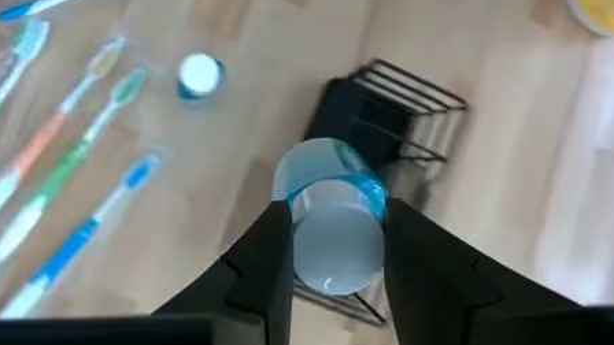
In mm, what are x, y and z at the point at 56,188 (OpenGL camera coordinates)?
(-185, -11, -327)

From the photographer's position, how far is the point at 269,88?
0.36 metres

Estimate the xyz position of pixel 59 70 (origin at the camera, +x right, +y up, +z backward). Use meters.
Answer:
(-0.184, 0.076, -0.325)

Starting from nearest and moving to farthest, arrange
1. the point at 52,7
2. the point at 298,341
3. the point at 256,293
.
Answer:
1. the point at 256,293
2. the point at 52,7
3. the point at 298,341

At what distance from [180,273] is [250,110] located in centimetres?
14.0

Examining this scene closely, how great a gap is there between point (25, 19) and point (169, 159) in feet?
0.48

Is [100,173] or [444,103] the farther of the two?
[444,103]

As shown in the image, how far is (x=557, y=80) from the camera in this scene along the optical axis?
41.8cm

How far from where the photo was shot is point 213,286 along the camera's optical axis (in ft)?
0.21

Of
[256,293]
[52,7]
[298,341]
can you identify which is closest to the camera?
[256,293]

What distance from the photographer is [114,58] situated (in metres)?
0.33

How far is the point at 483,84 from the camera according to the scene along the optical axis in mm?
402

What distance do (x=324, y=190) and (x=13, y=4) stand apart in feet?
1.08

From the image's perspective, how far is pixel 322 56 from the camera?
14.52 inches

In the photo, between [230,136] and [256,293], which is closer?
[256,293]

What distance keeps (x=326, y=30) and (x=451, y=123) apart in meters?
0.14

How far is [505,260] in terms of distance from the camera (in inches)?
16.27

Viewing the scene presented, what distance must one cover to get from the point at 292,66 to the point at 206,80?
0.384 feet

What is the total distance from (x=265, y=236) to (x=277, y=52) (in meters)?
0.30

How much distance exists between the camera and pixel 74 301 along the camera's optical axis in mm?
341

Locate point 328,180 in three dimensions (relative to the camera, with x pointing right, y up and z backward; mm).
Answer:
(5, -2, -110)

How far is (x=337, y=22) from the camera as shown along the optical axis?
37.0 centimetres

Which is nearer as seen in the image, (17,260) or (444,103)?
(17,260)
